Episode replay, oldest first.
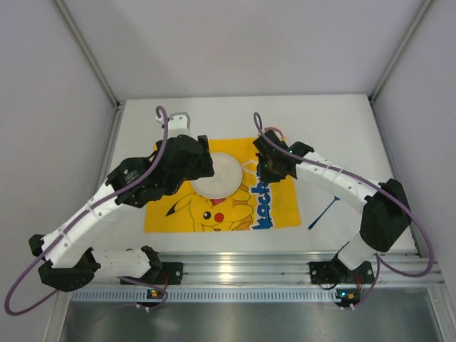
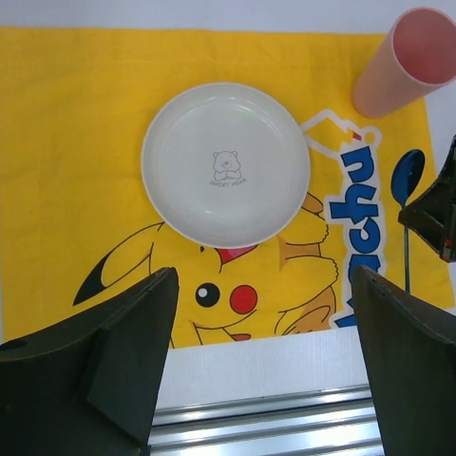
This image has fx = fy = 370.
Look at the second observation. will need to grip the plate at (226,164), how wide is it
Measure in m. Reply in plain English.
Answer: The true width of the plate at (226,164) is 0.198 metres.
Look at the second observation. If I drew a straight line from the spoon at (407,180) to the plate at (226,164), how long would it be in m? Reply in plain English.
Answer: In the real scene, the spoon at (407,180) and the plate at (226,164) are separated by 0.210 metres, point to point.
